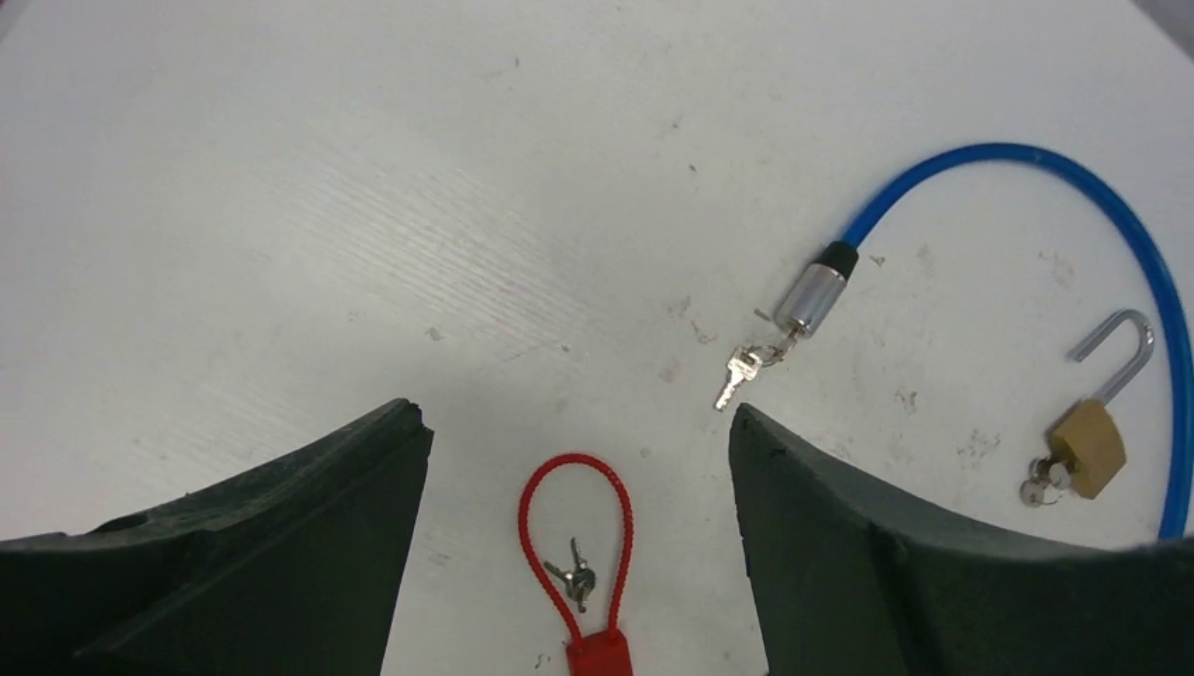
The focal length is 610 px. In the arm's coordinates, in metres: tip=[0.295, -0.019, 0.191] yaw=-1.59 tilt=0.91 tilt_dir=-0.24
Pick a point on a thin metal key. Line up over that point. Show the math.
Thin metal key: at (744, 365)
Where the gripper would land: (492, 375)
Error right in the picture ≈ 0.151 m
Error up in the picture ≈ 0.006 m
Picture right, in the arm's axes = (cos(yaw), sin(yaw)) = (cos(-1.59), sin(-1.59)) = (-0.019, -1.000)
Picture up, in the arm's axes = (-sin(yaw), cos(yaw)) = (1.000, -0.019)
Move = error right · picture right + error up · picture up = 0.151 · (-0.019, -1.000) + 0.006 · (1.000, -0.019) = (0.003, -0.151) m
Goal = tip + move = (0.295, -0.019) + (0.003, -0.151) = (0.298, -0.170) m
Distance to move = √(0.003² + (-0.151)²) = 0.151 m
Lined up to begin with (within 0.02 m)? 0.151 ≥ 0.02, so no
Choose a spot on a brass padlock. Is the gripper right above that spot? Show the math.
Brass padlock: at (1087, 457)
Where the gripper would land: (492, 375)
Error right in the picture ≈ 0.412 m
Error up in the picture ≈ -0.058 m
Picture right, in the arm's axes = (cos(yaw), sin(yaw)) = (cos(-1.59), sin(-1.59)) = (-0.019, -1.000)
Picture up, in the arm's axes = (-sin(yaw), cos(yaw)) = (1.000, -0.019)
Move = error right · picture right + error up · picture up = 0.412 · (-0.019, -1.000) + (-0.058) · (1.000, -0.019) = (-0.066, -0.411) m
Goal = tip + move = (0.295, -0.019) + (-0.066, -0.411) = (0.229, -0.430) m
Distance to move = √((-0.066)² + (-0.411)²) = 0.416 m
Lined up (within 0.02 m)? 0.416 ≥ 0.02, so no
